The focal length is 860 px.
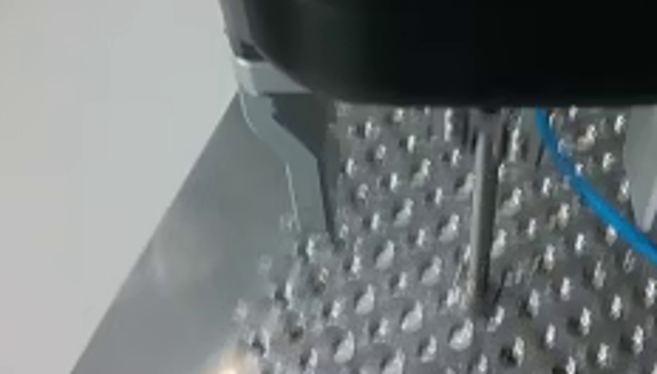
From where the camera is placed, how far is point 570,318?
325 mm

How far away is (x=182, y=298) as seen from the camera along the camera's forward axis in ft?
1.145

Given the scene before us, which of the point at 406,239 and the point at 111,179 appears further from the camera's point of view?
the point at 111,179

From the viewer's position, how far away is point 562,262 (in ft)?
1.100

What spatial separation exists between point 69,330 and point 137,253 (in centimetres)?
4.0

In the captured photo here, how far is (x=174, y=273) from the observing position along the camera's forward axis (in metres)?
0.355

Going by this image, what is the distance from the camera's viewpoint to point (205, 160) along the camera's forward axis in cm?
37.8

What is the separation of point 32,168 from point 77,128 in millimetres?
26

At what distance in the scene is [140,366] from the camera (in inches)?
13.32

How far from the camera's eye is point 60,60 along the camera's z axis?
1.407 ft

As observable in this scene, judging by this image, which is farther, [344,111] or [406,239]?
[344,111]

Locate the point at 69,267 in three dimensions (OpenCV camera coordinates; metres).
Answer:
(-0.108, 0.034, 0.376)

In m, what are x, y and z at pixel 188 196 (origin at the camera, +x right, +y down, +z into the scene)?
(-0.058, 0.004, 0.370)

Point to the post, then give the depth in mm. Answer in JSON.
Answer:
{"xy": [482, 273], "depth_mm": 328}

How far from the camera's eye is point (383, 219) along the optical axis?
355 millimetres

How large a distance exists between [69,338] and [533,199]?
0.642 ft

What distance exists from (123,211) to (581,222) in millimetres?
196

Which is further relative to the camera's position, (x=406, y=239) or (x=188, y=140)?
(x=188, y=140)
